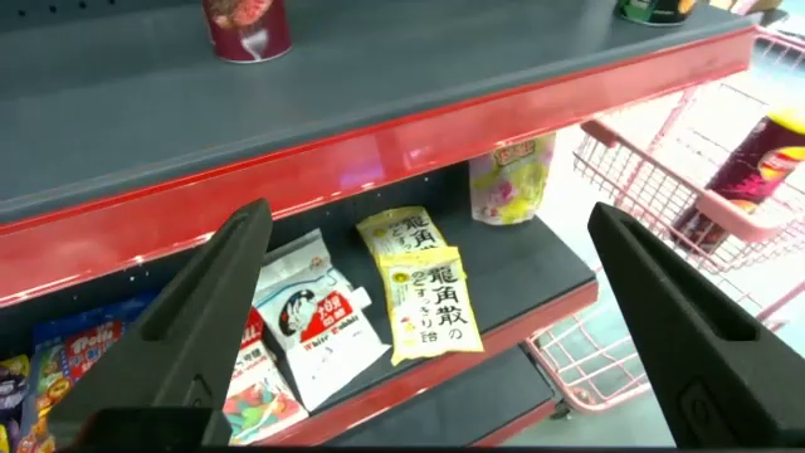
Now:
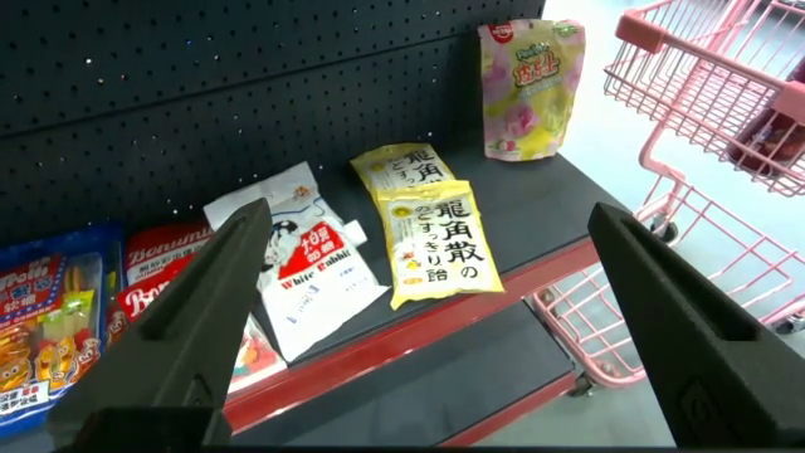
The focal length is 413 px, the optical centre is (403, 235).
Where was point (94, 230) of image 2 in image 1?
[145, 295]
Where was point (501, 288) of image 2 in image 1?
[481, 348]
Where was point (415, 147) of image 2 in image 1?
[412, 212]
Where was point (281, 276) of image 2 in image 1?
[302, 339]
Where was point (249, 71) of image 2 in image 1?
hidden
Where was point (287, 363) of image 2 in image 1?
[308, 412]
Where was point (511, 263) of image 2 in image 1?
[491, 322]
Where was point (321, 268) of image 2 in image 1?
[334, 332]
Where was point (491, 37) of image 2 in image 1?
hidden
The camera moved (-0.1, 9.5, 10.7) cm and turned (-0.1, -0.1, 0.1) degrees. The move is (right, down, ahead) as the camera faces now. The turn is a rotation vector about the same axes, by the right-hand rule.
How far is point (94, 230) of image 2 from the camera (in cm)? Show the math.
Match in image 1: (145, 295)
Lens distortion: small
Without the rotation = (145, 295) rotated by (0.1, 0.1, -0.1) degrees = (146, 295)
Shift in y = 295 − 230 = 65 px
Pixels from centre = 295 − 235 = 60 px
Depth = (focal length × move down − pixels from centre × move ahead) ÷ shift = (413 × 9.5 − 60 × 10.7) ÷ 65 = (3923.5 − 642) ÷ 65 = 3281.5 ÷ 65 = 50.5 cm
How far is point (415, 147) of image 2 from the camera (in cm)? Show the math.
Match in image 1: (412, 212)
Lens distortion: small
Without the rotation = (412, 212) rotated by (0.1, 0.1, -0.1) degrees = (413, 211)
Shift in y = 211 − 147 = 64 px
Pixels from centre = 211 − 235 = -24 px
Depth = (focal length × move down − pixels from centre × move ahead) ÷ shift = (413 × 9.5 − (-24) × 10.7) ÷ 64 = (3923.5 − (-256.8)) ÷ 64 = 4180.3 ÷ 64 = 65.3 cm
